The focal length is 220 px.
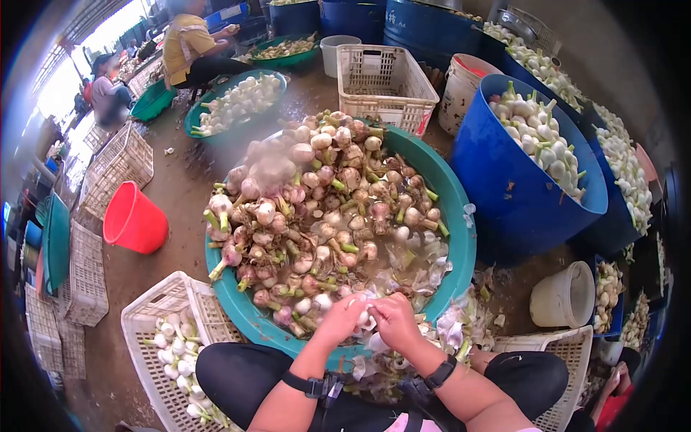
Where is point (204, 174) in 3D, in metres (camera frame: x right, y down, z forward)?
(-0.640, -0.204, 0.871)

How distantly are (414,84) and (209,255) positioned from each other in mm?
1056

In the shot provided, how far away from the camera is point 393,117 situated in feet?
2.512

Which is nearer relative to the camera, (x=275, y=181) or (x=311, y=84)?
(x=275, y=181)

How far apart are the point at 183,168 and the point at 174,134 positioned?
1.357 feet

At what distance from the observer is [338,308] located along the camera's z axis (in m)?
0.367

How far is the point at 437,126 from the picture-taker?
1.016 meters

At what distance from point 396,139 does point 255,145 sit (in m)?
0.454

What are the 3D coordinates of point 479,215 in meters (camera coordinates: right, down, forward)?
(0.434, -0.011, 0.602)

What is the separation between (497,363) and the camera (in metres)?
0.337

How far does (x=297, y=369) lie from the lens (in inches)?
11.25

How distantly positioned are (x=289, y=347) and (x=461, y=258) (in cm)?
48.5

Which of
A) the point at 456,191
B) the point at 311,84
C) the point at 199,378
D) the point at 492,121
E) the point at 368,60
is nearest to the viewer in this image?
the point at 199,378

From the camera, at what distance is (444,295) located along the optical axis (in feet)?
1.652

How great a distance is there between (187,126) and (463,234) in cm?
122.2

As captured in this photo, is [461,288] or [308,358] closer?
[308,358]

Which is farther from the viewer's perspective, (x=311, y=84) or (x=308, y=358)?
(x=311, y=84)

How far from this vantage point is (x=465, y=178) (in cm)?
59.2

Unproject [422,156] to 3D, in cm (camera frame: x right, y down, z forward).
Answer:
(26.0, -20.0, 66.3)

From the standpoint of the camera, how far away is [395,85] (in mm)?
1096

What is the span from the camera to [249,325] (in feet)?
1.449

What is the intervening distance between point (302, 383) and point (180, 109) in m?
2.009

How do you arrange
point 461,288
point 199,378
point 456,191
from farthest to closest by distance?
1. point 456,191
2. point 461,288
3. point 199,378
